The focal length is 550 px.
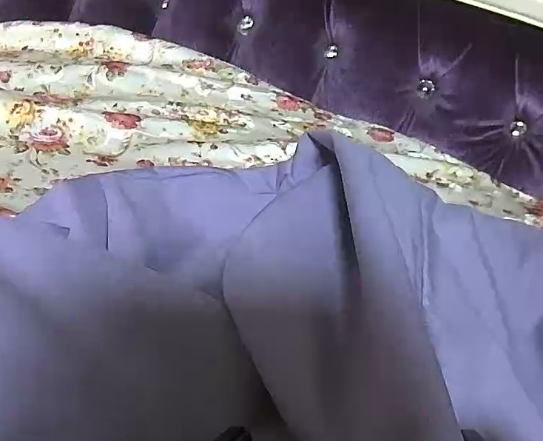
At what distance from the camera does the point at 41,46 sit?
500 millimetres

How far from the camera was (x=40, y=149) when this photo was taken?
1.063ft

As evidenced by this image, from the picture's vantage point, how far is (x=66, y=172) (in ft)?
1.032

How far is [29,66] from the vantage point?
41.8 centimetres

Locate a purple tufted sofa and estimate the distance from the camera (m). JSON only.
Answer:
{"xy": [285, 30], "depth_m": 0.536}

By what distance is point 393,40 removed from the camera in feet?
1.654

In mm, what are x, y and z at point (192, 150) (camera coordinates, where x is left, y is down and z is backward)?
(53, -47, -367)

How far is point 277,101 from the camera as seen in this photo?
0.484m

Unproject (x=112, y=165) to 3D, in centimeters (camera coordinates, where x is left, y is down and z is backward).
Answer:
(9.9, -3.6, -33.4)

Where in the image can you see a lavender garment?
[63,341]

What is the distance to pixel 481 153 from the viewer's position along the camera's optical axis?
1.648 ft

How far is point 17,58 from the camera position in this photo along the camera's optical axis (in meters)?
0.449
